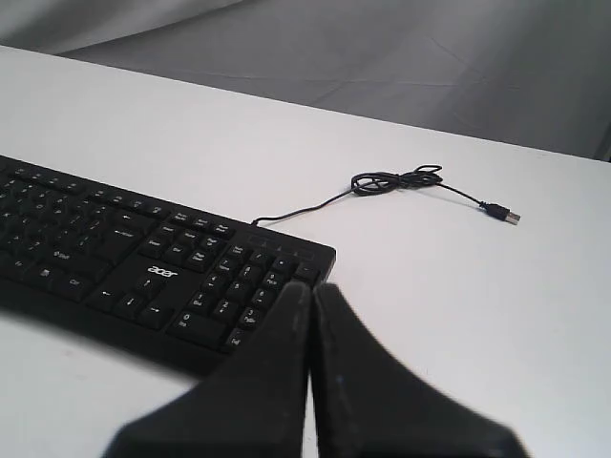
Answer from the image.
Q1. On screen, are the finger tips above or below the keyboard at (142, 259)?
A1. below

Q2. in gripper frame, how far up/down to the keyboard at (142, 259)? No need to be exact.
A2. down by 8 cm

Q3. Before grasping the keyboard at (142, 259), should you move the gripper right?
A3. no

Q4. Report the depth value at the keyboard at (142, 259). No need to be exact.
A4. 35 cm

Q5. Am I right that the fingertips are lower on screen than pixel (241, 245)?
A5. yes

